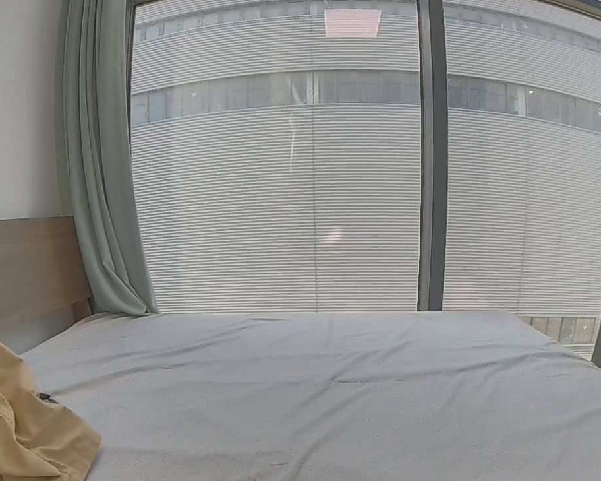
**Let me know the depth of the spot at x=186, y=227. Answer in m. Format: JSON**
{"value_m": 1.64}

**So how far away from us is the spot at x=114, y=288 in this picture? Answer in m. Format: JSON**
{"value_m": 1.44}

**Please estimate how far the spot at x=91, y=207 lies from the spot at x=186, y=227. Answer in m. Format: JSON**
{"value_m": 0.45}

